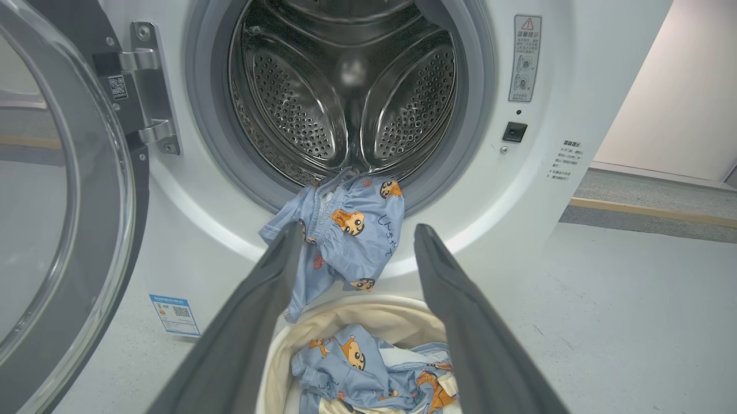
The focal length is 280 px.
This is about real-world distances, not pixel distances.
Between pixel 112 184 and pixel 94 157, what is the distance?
24mm

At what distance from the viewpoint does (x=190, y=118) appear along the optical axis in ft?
1.049

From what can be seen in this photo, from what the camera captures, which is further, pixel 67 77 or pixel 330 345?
pixel 330 345

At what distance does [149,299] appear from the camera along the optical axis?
469 millimetres

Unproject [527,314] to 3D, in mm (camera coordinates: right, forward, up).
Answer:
(414, 715, -293)

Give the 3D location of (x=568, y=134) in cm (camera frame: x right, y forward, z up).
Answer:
(22.3, 30.6, 7.3)

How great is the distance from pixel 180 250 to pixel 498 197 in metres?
0.446

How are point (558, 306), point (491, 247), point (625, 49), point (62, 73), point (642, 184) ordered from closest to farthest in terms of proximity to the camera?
1. point (62, 73)
2. point (625, 49)
3. point (491, 247)
4. point (558, 306)
5. point (642, 184)

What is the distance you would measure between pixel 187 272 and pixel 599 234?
1.369m

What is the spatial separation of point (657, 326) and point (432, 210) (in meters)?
0.834

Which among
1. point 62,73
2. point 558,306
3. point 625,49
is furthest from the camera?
point 558,306

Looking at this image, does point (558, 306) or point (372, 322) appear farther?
point (558, 306)

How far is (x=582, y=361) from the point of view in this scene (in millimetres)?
616

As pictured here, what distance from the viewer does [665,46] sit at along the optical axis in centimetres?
109.0

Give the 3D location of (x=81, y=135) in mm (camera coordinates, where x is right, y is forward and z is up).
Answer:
(-209, 200, 48)

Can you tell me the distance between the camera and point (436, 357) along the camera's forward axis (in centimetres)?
42.9

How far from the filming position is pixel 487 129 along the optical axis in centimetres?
32.4

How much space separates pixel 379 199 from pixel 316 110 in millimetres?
361

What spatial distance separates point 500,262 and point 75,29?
0.515 metres

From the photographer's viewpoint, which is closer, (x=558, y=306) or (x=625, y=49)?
(x=625, y=49)

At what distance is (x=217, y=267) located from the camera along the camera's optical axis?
41.9cm

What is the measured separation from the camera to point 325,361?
376mm

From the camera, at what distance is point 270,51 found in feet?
1.928
